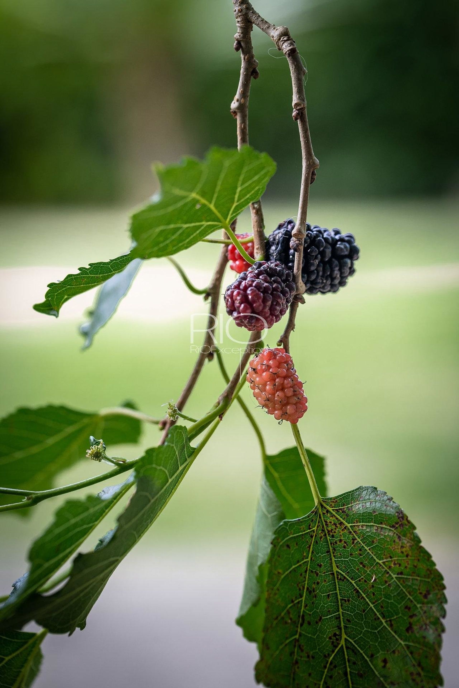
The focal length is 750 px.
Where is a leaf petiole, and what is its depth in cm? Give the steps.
Pixel: (306, 464)
Endpoints: (293, 424), (319, 503)
Size in pixels = sqrt((319 - 293)^2 + (503 - 424)^2) = 83 px
Physical size: about 2.1 cm
Distance from the camera = focal length * physical size / size in pixels = 750 * 2.1 / 83 = 19.0 cm
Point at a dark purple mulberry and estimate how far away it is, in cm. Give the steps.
Pixel: (316, 255)
Endpoints: (268, 237), (354, 270)
Size in pixels = sqrt((354 - 268)^2 + (270 - 237)^2) = 92 px
Physical size: about 2.4 cm
Distance from the camera = focal length * physical size / size in pixels = 750 * 2.4 / 92 = 19.6 cm
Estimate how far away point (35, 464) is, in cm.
24.9
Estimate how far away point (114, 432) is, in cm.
26.1
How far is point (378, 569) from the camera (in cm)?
19.3
